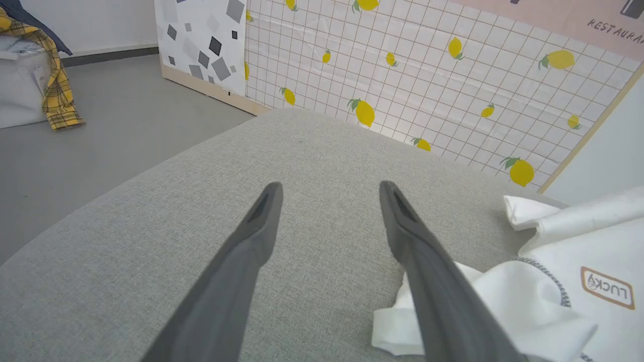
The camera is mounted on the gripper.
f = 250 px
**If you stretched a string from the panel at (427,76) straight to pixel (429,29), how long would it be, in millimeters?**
139

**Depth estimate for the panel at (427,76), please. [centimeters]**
81.1

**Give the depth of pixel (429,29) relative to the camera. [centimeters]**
74.8

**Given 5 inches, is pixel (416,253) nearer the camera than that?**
yes

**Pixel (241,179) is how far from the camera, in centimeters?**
29.3

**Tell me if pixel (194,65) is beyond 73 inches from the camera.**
no

